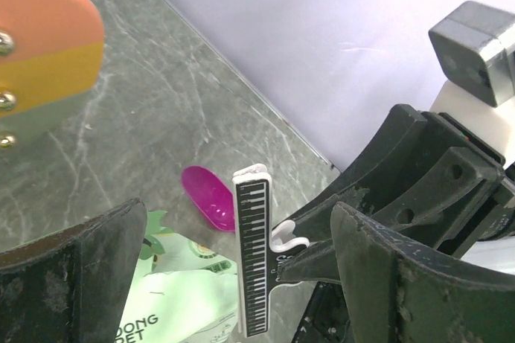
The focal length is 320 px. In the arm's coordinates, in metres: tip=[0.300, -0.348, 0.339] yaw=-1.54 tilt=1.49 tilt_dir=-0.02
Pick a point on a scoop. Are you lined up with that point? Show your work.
Scoop: at (208, 193)
Where the gripper would land if lowered straight down: (152, 273)
Gap right in the image ≈ 0.099 m
Gap up in the image ≈ 0.171 m
Image right, in the arm's axes = (cos(yaw), sin(yaw)) = (cos(-1.54), sin(-1.54)) = (0.031, -1.000)
Image up, in the arm's axes = (-sin(yaw), cos(yaw)) = (1.000, 0.031)
Move = gap right × image right + gap up × image up = 0.099 × (0.031, -1.000) + 0.171 × (1.000, 0.031) = (0.174, -0.094) m
New position = tip + move = (0.300, -0.348) + (0.174, -0.094) = (0.474, -0.442) m
Length of the move = √(0.174² + (-0.094)²) = 0.198 m
Lined up (within 0.02 m)? 0.198 ≥ 0.02, so no
